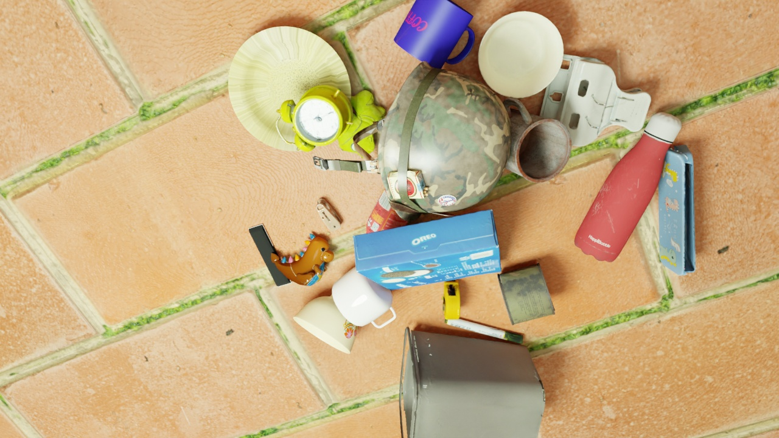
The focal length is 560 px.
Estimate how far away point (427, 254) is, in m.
0.82
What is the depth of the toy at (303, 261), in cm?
96.8
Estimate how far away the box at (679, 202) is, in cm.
87.3
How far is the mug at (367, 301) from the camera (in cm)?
96.1
